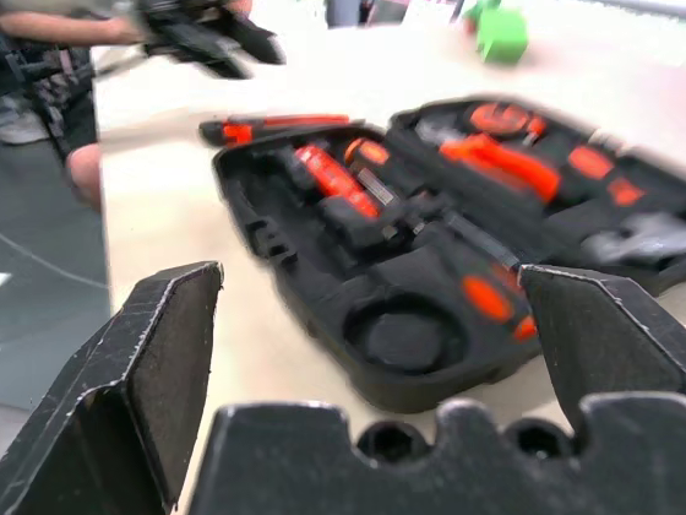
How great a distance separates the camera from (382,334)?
228mm

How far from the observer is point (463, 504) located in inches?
1.64

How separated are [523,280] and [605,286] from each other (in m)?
0.024

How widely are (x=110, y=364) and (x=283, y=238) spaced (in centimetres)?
20.7

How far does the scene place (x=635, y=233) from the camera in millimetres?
291

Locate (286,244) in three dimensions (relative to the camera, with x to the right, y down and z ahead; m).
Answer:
(-0.031, -0.007, 0.262)

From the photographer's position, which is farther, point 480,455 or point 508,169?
point 508,169

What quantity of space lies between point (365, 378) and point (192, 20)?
0.961ft

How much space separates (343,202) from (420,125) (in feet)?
0.449

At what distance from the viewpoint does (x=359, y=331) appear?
0.230 meters

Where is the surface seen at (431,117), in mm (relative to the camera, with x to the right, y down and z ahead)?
(77, -122, 421)

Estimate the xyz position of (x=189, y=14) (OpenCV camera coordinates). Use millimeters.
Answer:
(-111, -175, 346)

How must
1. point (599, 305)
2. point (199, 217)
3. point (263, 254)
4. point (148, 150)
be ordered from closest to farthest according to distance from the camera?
point (599, 305) → point (263, 254) → point (199, 217) → point (148, 150)

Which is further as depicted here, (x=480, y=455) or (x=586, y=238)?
(x=586, y=238)

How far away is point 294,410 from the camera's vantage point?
51 mm

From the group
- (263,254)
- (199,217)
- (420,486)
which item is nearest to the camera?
(420,486)

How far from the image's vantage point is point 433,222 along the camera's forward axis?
297mm

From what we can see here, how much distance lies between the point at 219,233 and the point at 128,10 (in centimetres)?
16.9

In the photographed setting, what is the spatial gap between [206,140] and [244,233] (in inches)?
6.58

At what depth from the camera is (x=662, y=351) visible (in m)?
0.063

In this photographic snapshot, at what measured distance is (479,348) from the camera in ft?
0.707

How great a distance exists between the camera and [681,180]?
0.318 metres

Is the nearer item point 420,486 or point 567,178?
point 420,486
